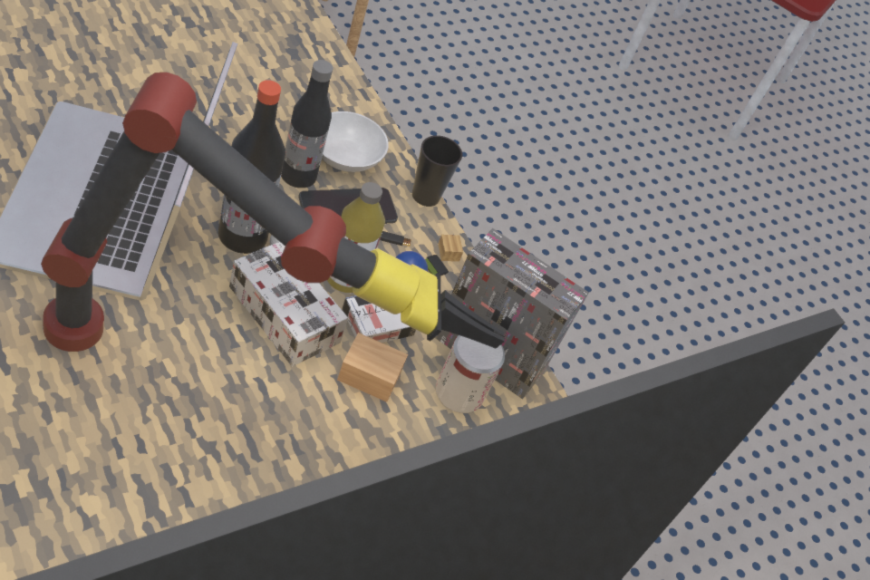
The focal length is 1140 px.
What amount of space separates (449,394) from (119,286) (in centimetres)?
49.2

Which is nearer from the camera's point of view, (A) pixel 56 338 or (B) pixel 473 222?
(A) pixel 56 338

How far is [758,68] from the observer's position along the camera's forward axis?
3.52m

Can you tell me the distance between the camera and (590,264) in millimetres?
2808

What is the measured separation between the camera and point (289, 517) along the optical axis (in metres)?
0.93

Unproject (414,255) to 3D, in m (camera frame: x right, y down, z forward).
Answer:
(-0.031, -0.053, 1.729)

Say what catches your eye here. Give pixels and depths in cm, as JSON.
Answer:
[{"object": "bottle", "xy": [266, 159], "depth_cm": 157.9}, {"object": "laptop", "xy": [66, 184], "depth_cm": 170.4}]

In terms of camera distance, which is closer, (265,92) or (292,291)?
(265,92)

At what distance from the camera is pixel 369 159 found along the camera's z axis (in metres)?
1.90

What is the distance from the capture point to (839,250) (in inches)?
121.04

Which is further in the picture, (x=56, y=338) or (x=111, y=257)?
(x=111, y=257)

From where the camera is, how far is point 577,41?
132.73 inches

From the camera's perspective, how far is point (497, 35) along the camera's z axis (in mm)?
3290

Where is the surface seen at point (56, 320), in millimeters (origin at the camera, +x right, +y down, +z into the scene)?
(-507, 41, 1525)

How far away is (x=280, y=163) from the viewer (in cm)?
160.1

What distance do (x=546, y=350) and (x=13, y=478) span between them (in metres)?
0.72

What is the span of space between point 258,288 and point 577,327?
1213 mm

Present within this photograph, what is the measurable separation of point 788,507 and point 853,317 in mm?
661
